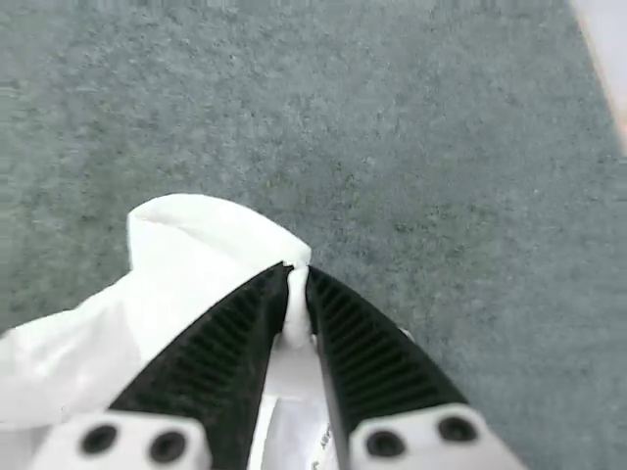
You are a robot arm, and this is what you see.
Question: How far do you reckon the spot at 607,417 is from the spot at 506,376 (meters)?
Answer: About 0.078 m, straight-line.

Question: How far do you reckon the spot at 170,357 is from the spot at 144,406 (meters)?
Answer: About 0.015 m, straight-line.

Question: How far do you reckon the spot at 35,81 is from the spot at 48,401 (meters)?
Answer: About 0.214 m, straight-line.

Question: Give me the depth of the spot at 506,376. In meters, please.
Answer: That's 0.291 m.

